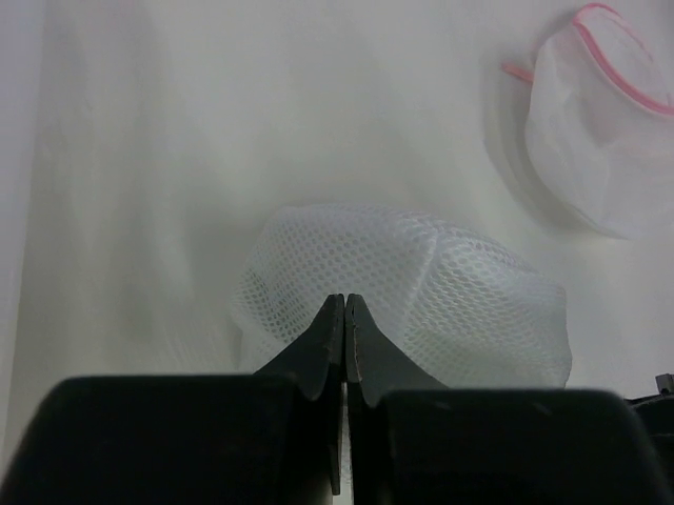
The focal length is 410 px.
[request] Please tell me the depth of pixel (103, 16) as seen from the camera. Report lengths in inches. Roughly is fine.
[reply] Roughly 10 inches.
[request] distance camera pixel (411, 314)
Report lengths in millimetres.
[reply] I'd estimate 176 millimetres.
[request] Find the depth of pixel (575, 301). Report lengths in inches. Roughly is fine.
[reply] The depth is 15 inches.
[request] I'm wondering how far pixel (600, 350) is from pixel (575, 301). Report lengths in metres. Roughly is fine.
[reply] Close to 0.05 metres.
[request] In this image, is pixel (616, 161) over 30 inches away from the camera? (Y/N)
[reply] N
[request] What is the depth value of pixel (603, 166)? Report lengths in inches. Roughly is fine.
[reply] Approximately 14 inches.
